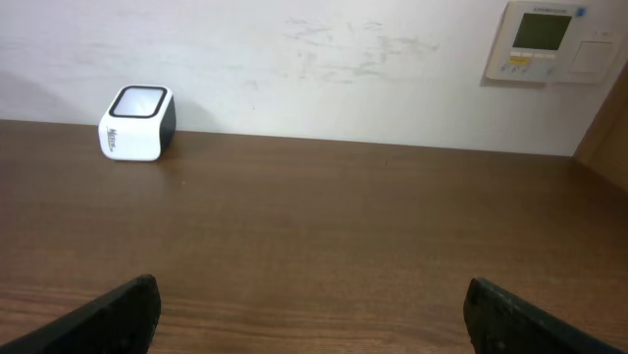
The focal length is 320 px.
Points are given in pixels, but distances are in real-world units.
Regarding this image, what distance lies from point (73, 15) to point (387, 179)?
23.14 inches

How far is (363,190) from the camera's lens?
47.7cm

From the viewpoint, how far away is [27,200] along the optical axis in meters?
0.396

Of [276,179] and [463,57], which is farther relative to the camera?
[463,57]

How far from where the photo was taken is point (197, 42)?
550 millimetres

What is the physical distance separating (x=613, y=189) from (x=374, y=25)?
1.638 ft

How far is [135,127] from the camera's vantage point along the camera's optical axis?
477 millimetres

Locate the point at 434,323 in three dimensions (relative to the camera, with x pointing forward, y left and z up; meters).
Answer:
(0.284, -0.111, -0.132)

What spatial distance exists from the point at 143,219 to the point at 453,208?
40.9cm

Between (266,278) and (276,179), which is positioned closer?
(266,278)

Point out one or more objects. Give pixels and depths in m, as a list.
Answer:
- thermostat panel [549,42]: 0.557 m
- scanner [138,125]: 0.478 m

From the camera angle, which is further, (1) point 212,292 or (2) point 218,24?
(2) point 218,24

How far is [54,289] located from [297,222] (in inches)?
9.71

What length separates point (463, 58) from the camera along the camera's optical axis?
0.572m

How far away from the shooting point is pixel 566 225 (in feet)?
1.424

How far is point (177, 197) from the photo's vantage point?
0.427m

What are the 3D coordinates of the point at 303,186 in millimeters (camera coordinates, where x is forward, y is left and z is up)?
(473, 11, -16)

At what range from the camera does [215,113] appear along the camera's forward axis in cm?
61.3
